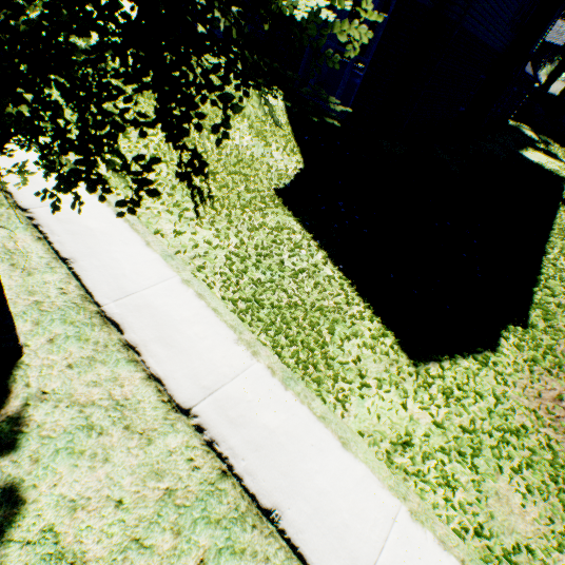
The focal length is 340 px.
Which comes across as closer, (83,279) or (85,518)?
(85,518)

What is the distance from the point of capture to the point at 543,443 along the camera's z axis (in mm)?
5131

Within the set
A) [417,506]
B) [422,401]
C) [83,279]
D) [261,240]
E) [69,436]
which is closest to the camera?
[69,436]

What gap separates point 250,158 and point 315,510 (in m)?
7.74

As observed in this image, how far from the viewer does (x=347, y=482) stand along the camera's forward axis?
3.69 meters

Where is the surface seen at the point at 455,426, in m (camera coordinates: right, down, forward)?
(2.40, 1.99, 4.81)

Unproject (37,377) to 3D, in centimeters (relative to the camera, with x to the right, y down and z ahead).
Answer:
(-249, 96, 335)

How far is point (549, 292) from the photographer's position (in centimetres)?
753

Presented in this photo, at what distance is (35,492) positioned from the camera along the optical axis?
2737mm

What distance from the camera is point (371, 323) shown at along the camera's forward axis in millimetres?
5779

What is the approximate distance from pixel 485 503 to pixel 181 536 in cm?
356

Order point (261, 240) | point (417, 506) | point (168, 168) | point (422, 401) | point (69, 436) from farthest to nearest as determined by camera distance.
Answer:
1. point (168, 168)
2. point (261, 240)
3. point (422, 401)
4. point (417, 506)
5. point (69, 436)

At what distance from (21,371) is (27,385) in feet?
0.59

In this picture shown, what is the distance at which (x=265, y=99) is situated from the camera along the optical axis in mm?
2150

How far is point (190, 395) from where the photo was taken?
3.77 meters

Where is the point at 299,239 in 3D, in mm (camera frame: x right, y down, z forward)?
(335, -866, 6768)

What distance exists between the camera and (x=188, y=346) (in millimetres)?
4218

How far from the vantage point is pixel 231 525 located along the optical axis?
305 centimetres

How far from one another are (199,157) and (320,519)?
346 centimetres

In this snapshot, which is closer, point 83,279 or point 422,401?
point 83,279

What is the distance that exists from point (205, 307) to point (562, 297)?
25.7ft

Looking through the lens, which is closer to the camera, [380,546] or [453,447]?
[380,546]

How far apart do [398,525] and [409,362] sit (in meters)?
2.37
